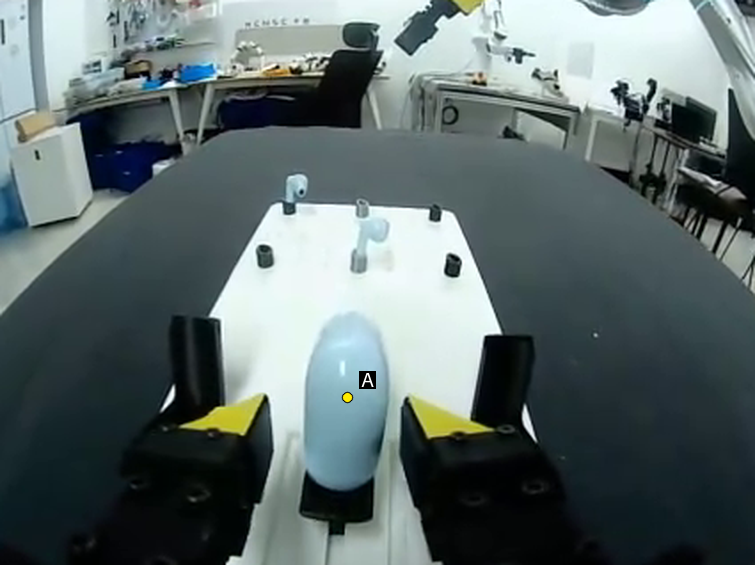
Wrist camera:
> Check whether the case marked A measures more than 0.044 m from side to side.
no
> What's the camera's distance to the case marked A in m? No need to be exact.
0.09 m
